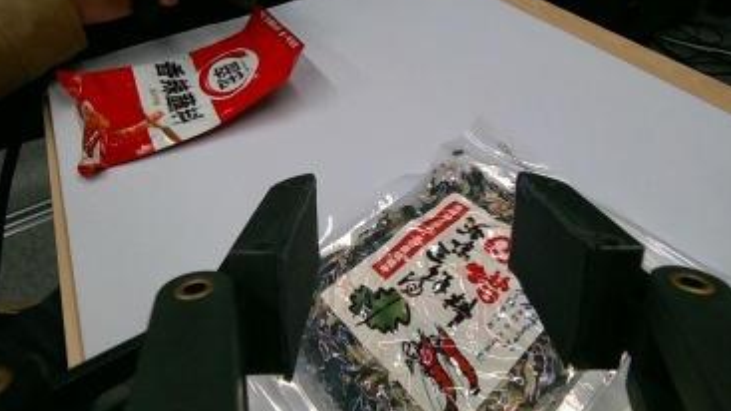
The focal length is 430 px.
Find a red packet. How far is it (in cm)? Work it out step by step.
Pixel: (152, 104)
Opposite edges: (81, 121), (302, 51)
Size in the image = √((302 - 81)² + (121 - 51)²) = 232 px
Real size ≈ 19.6 cm
Depth = focal length · real size / size in the image = 430 · 19.6 / 232 = 36.3 cm
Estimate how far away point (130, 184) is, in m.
0.344
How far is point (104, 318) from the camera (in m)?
0.265
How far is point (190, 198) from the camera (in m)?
0.330
